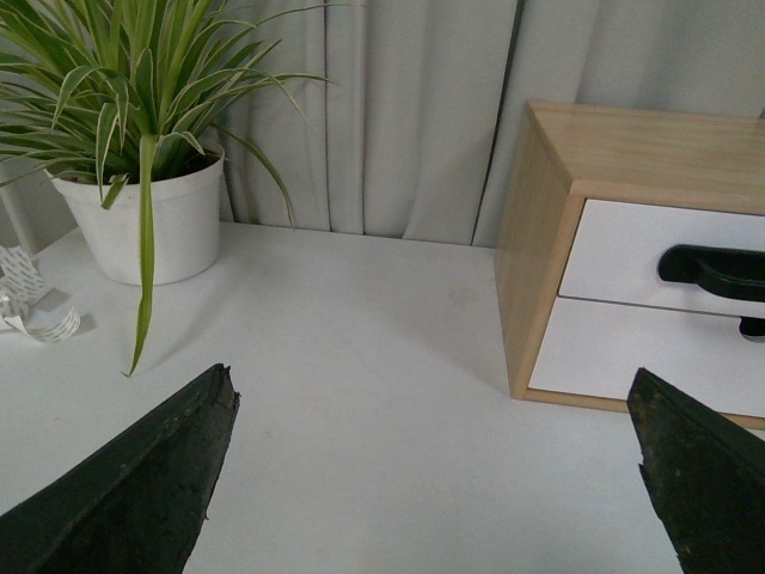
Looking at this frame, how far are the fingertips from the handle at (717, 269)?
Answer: It's 31.0 cm.
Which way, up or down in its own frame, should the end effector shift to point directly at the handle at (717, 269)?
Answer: It's down in the gripper's frame.
